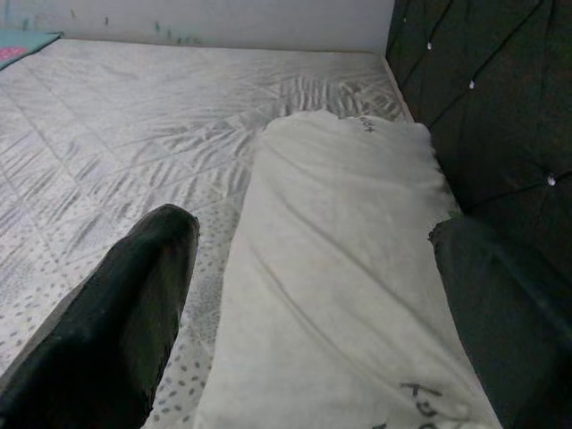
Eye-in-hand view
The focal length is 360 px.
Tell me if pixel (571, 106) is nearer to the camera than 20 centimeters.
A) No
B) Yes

A

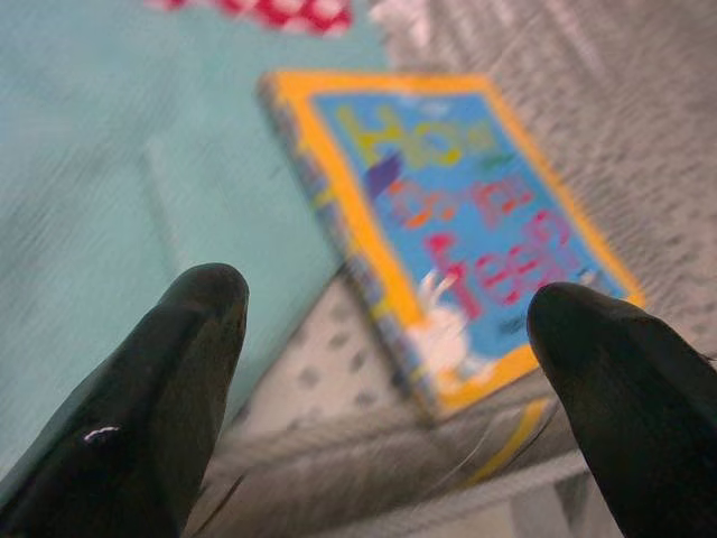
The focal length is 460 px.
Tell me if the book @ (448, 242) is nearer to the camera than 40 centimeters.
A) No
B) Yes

B

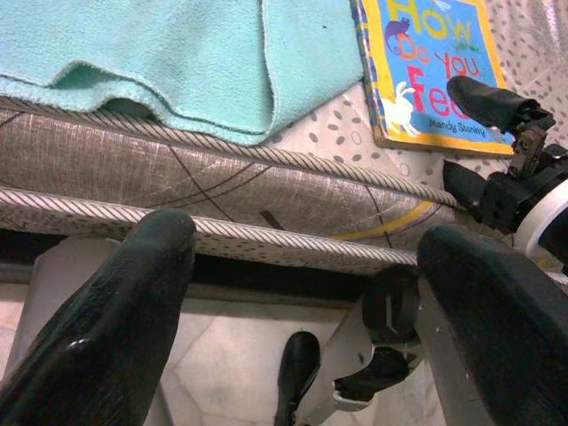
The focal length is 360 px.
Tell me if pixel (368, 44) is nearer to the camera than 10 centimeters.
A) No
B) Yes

A

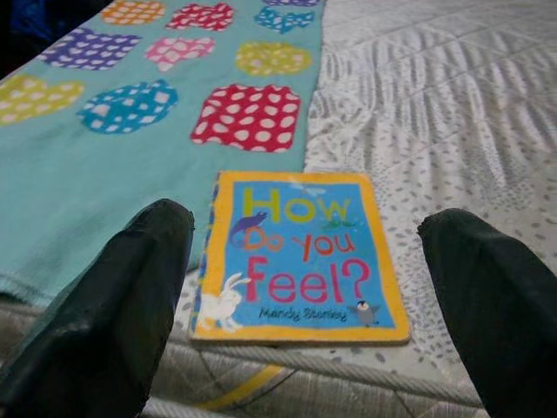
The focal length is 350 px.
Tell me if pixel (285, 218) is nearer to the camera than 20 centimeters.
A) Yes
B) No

B

